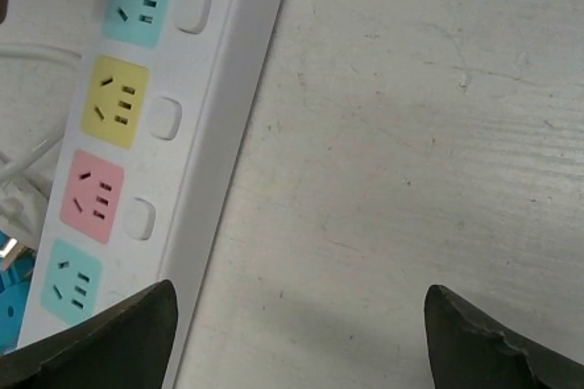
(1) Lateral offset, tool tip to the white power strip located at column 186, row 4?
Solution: Just about 0.045 meters left.
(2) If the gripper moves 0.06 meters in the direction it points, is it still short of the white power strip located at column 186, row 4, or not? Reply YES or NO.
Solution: YES
